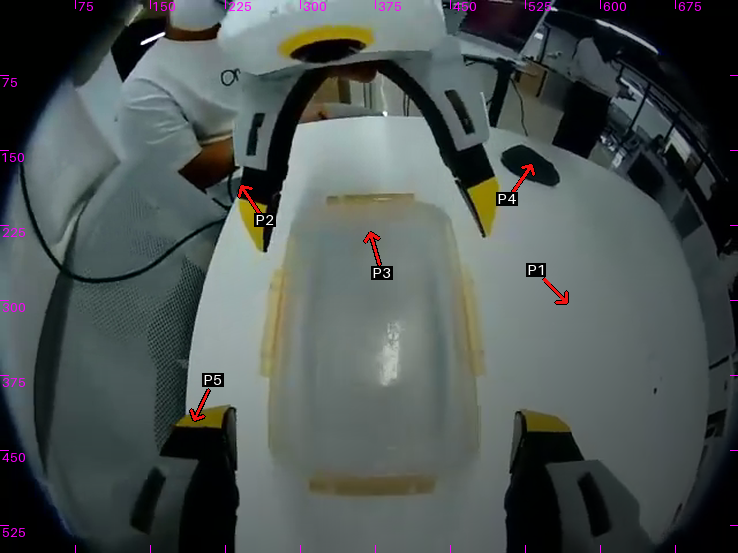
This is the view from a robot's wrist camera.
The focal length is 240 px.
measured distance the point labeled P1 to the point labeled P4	216 millimetres
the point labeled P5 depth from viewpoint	71 millimetres
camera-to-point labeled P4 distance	269 millimetres
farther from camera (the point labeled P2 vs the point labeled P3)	the point labeled P3
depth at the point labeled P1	202 millimetres
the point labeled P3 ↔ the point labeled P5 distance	218 millimetres
